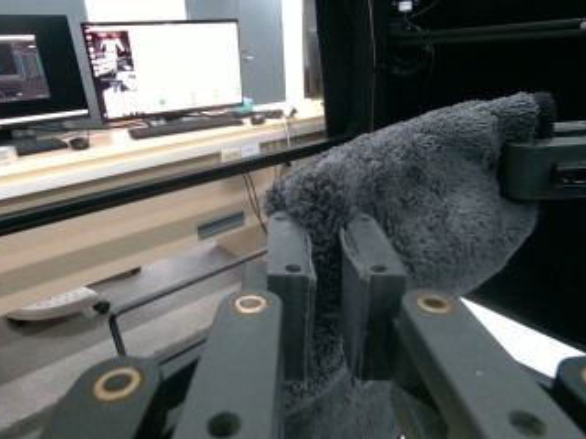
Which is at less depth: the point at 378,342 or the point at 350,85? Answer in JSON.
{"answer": "point at 378,342"}

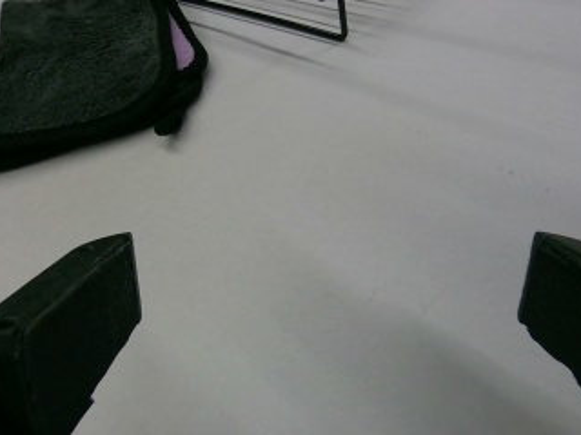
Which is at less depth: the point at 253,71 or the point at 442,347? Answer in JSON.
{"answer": "point at 442,347"}

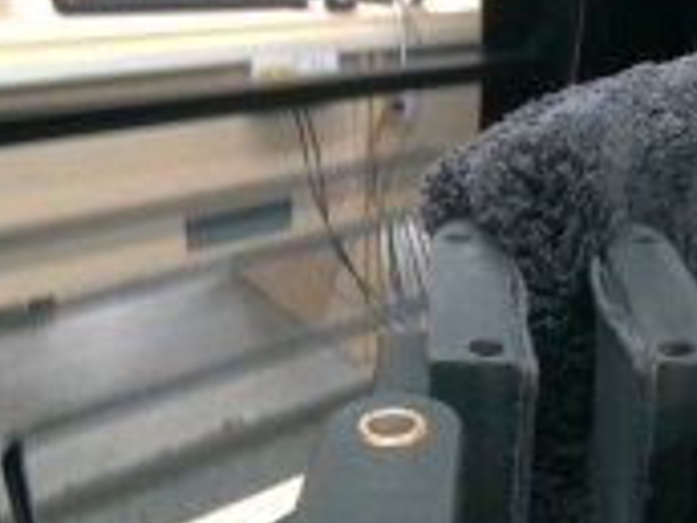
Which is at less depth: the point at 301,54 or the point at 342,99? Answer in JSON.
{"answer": "point at 342,99"}

